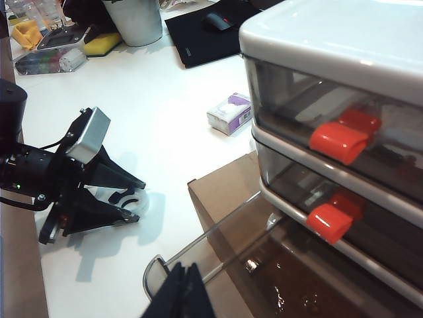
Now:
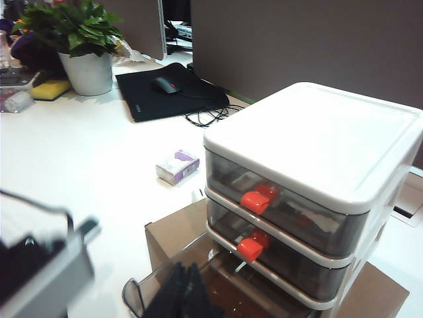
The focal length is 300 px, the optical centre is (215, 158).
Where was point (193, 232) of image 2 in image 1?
[248, 190]
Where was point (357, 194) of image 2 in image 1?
out of view
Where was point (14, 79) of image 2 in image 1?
[67, 37]
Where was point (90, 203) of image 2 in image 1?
[139, 158]
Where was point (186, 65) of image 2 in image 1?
out of view
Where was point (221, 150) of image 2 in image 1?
[271, 49]
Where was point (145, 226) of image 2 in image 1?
[188, 184]
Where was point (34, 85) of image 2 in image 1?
[85, 42]
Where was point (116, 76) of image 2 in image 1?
[166, 21]
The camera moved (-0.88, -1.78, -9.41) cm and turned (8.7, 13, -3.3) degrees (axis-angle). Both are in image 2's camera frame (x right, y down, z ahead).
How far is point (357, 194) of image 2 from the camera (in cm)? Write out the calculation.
In image 1: out of view, so can't triangulate
Depth ≈ 17.4 cm
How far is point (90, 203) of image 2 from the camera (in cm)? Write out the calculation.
In image 1: (139, 158)
Lens distortion: small
Without the rotation = (139, 158) rotated by (-8.7, -13, 3.3) degrees = (58, 199)
Shift in x = 58 - 90 = -32 px
Pixels from centre = 58 - 215 = -157 px
Depth = (focal length × move right - pixels from centre × move ahead) / shift = (300 × (-0.88) - (-157) × (-9.41)) / (-32) = (-264 - 1477.37) / (-32) = -1741.37 / (-32) = 54.4 cm
